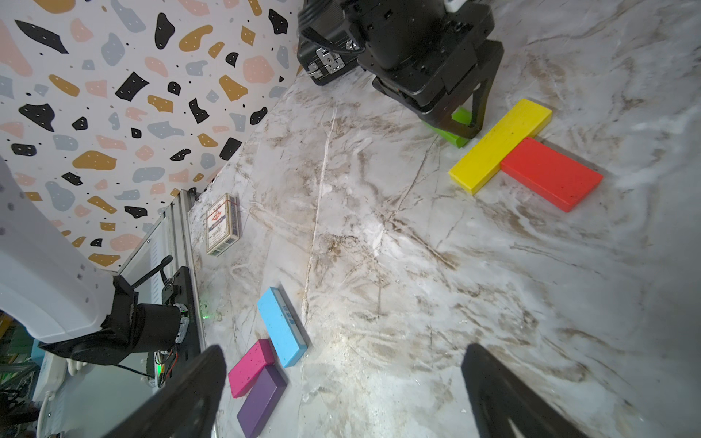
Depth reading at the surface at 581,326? 16.7 centimetres
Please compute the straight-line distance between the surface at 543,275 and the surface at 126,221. 76.0 centimetres
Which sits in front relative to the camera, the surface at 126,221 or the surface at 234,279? the surface at 234,279
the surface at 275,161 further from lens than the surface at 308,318 yes
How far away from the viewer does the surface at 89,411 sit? 46.4 centimetres
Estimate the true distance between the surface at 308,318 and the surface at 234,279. 15.9 centimetres
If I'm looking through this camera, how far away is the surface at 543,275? 18.7 centimetres
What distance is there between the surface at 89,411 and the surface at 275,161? 56.7 centimetres
